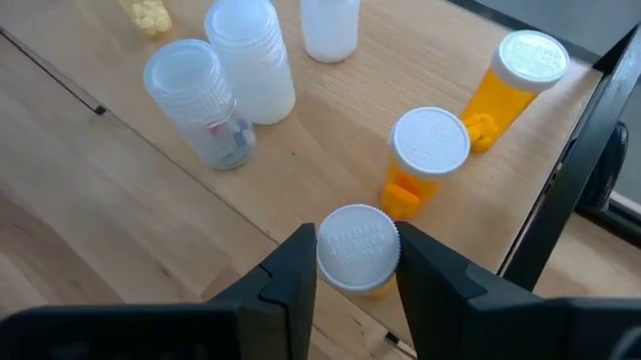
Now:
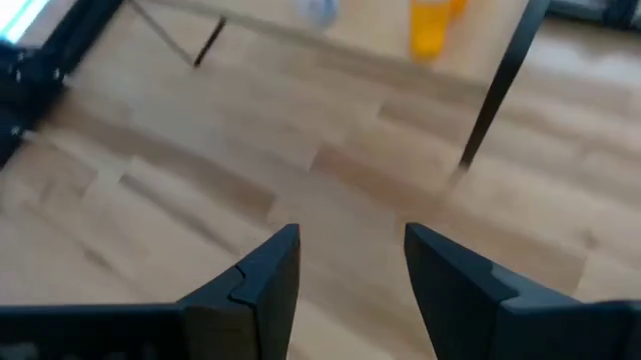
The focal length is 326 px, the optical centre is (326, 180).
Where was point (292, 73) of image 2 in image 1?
hidden
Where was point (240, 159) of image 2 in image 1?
[115, 260]
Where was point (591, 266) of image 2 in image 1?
out of view
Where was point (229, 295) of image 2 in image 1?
on the gripper
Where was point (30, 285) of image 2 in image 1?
out of view
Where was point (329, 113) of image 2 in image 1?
[244, 225]
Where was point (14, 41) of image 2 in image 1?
out of view
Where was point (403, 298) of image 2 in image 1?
out of view
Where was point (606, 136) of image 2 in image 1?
hidden
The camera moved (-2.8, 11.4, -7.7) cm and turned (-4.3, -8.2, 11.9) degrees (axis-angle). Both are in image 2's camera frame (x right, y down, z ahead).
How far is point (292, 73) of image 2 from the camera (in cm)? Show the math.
Match in image 1: hidden, so can't triangulate
Depth ≈ 43.4 cm
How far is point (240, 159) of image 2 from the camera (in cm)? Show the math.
Match in image 1: (115, 260)
Lens distortion: small
Corrected for the turn = (115, 260) rotated by (4.3, 8.2, -11.9) degrees = (195, 263)
Shift in y = 263 − 159 = 104 px
Pixels from centre = 263 − 180 = 83 px
Depth = (focal length × move down − pixels from centre × move ahead) ÷ shift = (326 × 11.4 − 83 × (-7.7)) ÷ 104 = (3716.4 − (-639.1)) ÷ 104 = 4355.5 ÷ 104 = 41.9 cm
